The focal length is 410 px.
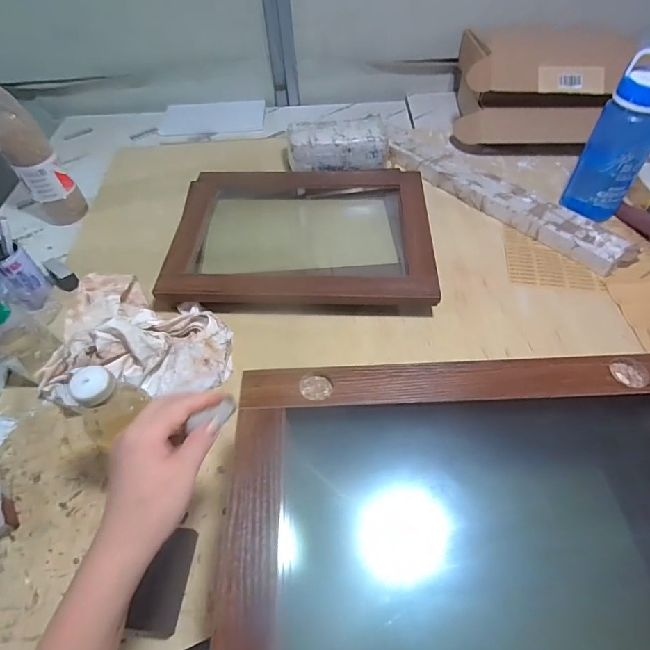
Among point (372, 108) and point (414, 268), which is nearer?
point (414, 268)

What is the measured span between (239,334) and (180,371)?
0.400ft

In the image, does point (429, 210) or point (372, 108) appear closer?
point (429, 210)

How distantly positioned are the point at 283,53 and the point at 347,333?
879 mm

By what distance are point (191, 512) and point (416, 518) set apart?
288 millimetres

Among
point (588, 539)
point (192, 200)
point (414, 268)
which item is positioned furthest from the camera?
point (192, 200)

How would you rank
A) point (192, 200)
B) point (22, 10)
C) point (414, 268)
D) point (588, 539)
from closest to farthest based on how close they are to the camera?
point (588, 539) → point (414, 268) → point (192, 200) → point (22, 10)

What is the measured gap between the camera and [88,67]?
3.932 ft

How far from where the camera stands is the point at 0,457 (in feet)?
1.887

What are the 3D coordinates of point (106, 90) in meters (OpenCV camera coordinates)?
(-0.654, -0.700, 1.205)

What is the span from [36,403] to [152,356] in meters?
0.203

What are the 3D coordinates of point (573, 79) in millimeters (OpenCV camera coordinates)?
(531, -524, 869)

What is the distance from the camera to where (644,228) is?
82.6 cm

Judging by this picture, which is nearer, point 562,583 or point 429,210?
point 562,583

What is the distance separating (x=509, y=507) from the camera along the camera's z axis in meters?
0.496

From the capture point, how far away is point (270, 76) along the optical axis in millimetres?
1144

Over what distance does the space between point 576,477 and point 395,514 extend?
217mm

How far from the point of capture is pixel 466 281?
73.7 centimetres

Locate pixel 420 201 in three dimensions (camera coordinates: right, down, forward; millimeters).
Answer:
(187, -241, 797)

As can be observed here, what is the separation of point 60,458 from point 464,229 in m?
0.779

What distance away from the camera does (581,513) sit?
45.2 cm

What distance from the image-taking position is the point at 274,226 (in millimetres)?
844

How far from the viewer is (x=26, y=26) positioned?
3.674 feet
